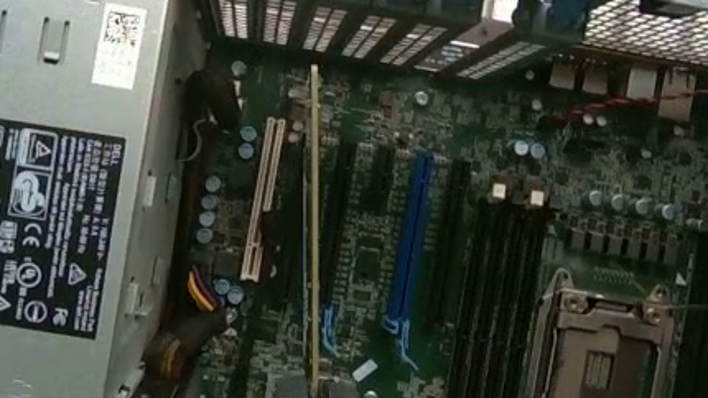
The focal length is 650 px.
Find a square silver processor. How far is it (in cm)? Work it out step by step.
Position in the image: (600, 346)
Edges: (530, 358), (665, 378)
Apparent size = √((665 − 530)² + (378 − 358)²) = 136 px
Real size ≈ 7.7 cm
Depth = focal length × real size ÷ apparent size = 650 × 7.7 ÷ 136 = 36.8 cm
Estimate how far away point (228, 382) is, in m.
0.348
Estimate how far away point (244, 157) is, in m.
0.341
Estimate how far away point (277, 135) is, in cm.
33.5
